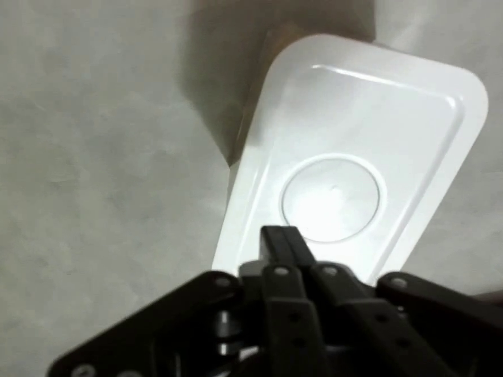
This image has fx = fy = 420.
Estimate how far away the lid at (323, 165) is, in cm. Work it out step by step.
Physical span: about 10.7 cm
Endpoints: (243, 144), (443, 196)
Span in the image = sqrt((443 - 243)^2 + (196 - 144)^2) = 207 px
Depth = focal length * physical span / span in the image = 420 * 10.7 / 207 = 21.7 cm
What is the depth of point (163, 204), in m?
0.423
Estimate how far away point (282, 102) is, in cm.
20.0
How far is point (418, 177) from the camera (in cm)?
21.3
